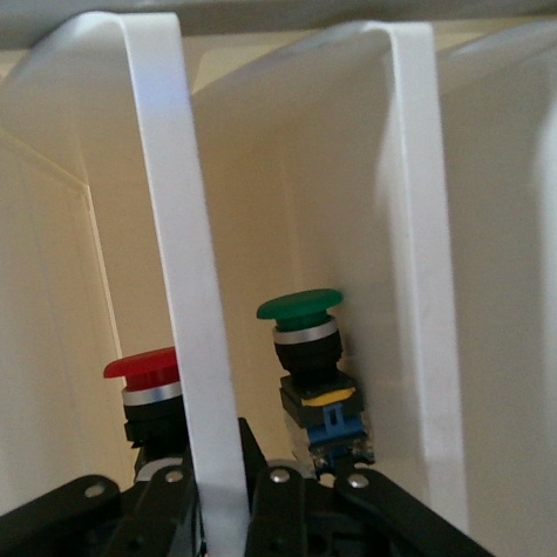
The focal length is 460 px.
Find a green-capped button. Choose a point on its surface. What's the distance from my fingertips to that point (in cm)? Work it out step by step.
Where the fingertips would meet: pixel (226, 458), depth ≈ 16.4 cm
Green-capped button: pixel (296, 311), depth ≈ 19.2 cm
Ahead = object depth - fingertip depth = 19.2 - 16.4 = 2.8 cm
Right of the fingertips ≈ 2.8 cm
Down from the fingertips ≈ -5.2 cm
Total distance = √(ahead² + right² + down²) = √(2.8² + 2.8² + (-5.2)²) = 6.5 cm
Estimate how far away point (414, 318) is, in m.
0.13
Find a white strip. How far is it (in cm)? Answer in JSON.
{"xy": [153, 34], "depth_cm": 9.8}
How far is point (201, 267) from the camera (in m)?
0.11
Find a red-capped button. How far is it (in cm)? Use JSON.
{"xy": [148, 369], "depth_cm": 17.9}
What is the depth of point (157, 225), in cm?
10.4
